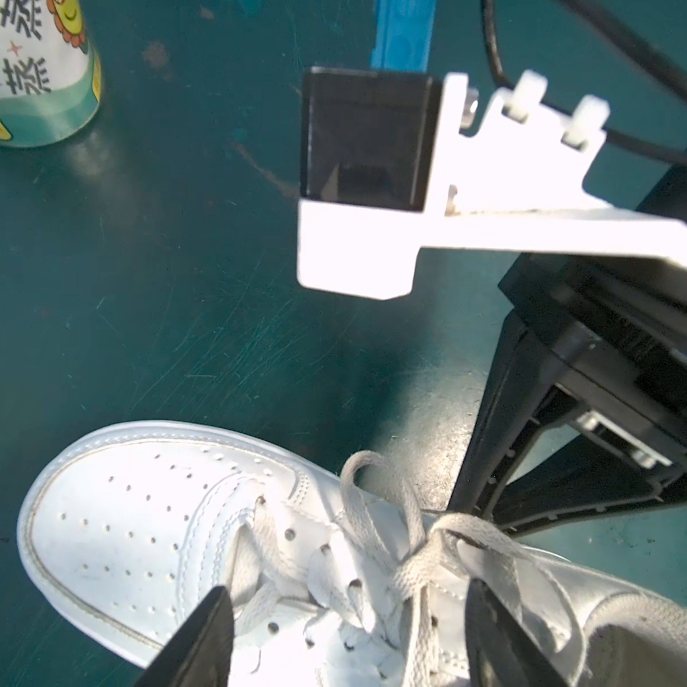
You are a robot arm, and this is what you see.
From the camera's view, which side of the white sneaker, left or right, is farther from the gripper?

left

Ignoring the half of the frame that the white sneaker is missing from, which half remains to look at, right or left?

left

